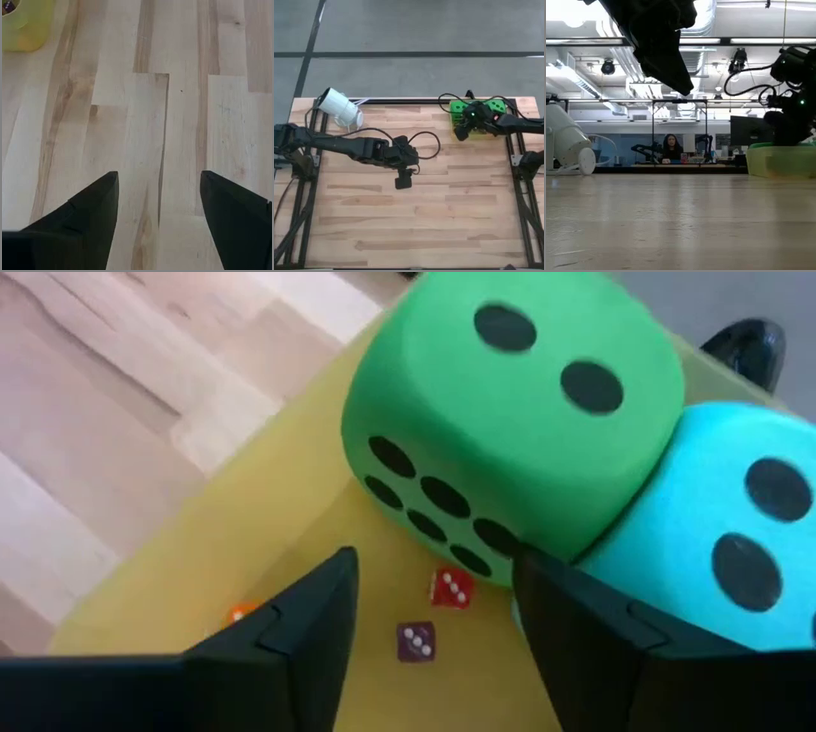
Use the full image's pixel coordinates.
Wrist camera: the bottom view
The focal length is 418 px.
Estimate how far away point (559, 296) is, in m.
0.113
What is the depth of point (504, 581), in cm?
13.9
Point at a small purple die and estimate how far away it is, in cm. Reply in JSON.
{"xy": [417, 643], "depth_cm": 15.6}
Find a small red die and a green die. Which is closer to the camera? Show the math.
Small red die: at (449, 589), depth ≈ 16.0 cm
Green die: at (512, 400), depth ≈ 10.1 cm
Comparison: 10.1 < 16.0
Answer: green die
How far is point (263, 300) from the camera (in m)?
0.202
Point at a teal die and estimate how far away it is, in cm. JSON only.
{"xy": [714, 528], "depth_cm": 9.6}
